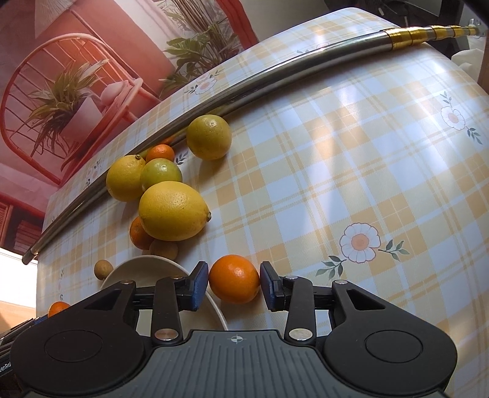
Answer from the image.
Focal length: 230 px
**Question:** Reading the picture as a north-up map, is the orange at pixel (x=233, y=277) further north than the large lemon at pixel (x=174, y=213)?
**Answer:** no

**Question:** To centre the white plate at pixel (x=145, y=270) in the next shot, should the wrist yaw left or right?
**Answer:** left

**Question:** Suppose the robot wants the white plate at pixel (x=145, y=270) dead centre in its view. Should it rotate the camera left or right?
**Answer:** left

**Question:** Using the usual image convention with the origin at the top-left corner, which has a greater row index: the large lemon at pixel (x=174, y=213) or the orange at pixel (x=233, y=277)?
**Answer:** the orange

